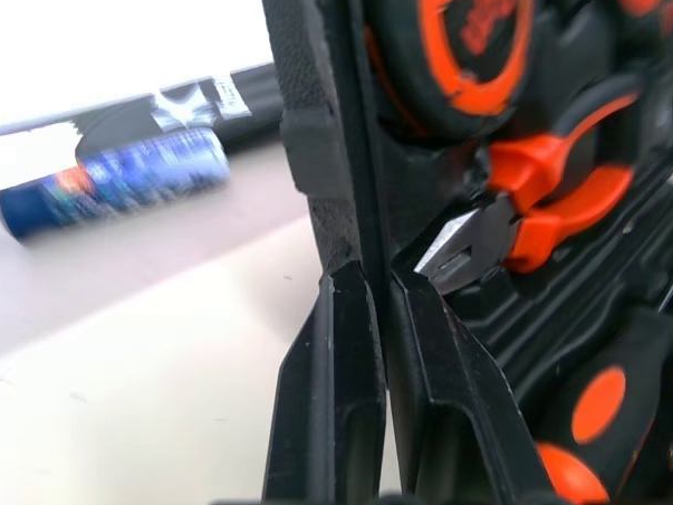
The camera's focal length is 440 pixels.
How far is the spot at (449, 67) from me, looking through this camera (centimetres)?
9.1 cm

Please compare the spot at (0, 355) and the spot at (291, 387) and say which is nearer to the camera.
the spot at (291, 387)

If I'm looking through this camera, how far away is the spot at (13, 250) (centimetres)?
32.4 cm

